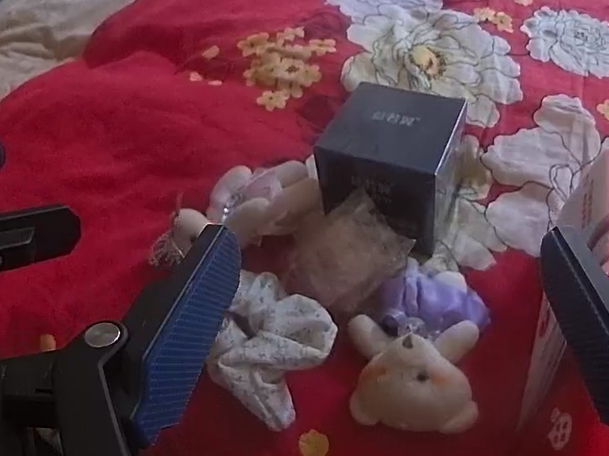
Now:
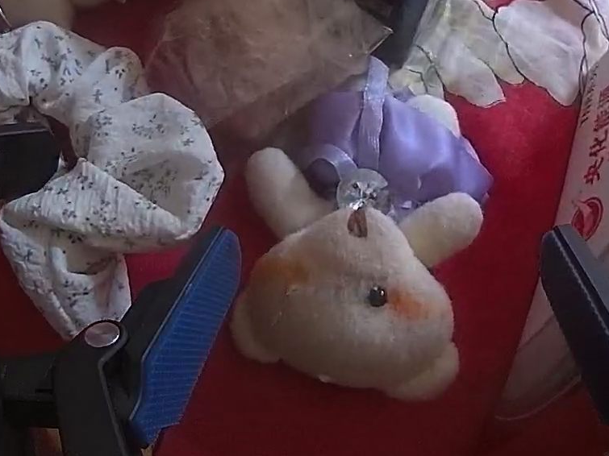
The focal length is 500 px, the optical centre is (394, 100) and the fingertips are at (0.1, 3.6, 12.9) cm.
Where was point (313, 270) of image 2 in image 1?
[387, 367]
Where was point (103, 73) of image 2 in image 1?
[261, 288]
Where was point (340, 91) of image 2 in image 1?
[393, 278]
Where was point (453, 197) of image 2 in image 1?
[461, 324]
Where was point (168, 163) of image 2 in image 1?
[308, 326]
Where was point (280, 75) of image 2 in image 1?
[358, 276]
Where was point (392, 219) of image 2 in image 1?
[427, 339]
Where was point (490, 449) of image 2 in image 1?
[514, 453]
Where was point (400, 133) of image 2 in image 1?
[427, 295]
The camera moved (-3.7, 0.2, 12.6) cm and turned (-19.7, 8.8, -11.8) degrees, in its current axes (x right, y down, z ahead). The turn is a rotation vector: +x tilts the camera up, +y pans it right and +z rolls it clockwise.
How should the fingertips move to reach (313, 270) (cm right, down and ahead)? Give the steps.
Same point in image 1: (387, 367)
Lens distortion: too large to triangulate
Depth ≈ 11.2 cm
Right of the camera ≈ -1.9 cm
Down from the camera ≈ 4.0 cm
From the fingertips = (right, down, depth) - fingertips = (-1.9, 4.0, 11.2) - (0.1, 3.6, 12.9) = (-2.0, 0.4, -1.7) cm
If I closed now, would that point be between the fingertips? maybe
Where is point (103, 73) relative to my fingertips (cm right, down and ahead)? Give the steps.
Same point in image 1: (261, 288)
Lens distortion: too large to triangulate
Depth ≈ 12.8 cm
Right of the camera ≈ -8.5 cm
Down from the camera ≈ -0.8 cm
From the fingertips = (right, down, depth) - fingertips = (-8.5, -0.8, 12.8) - (0.1, 3.6, 12.9) = (-8.6, -4.4, -0.1) cm
If I closed now, would that point be between the fingertips? no
